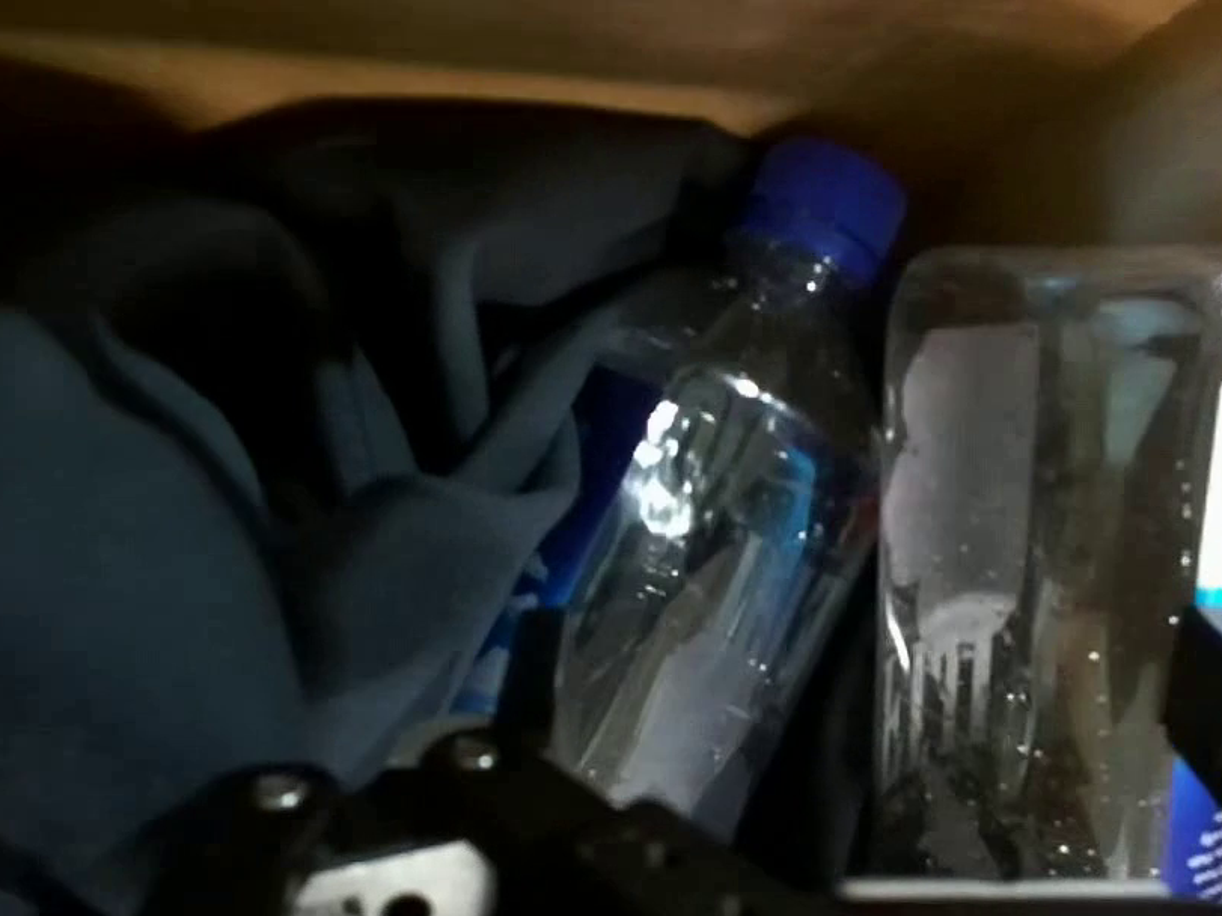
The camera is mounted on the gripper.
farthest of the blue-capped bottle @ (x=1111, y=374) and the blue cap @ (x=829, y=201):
blue cap
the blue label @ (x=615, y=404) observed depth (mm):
180
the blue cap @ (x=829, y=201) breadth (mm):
28
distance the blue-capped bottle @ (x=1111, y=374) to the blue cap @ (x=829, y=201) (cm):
7
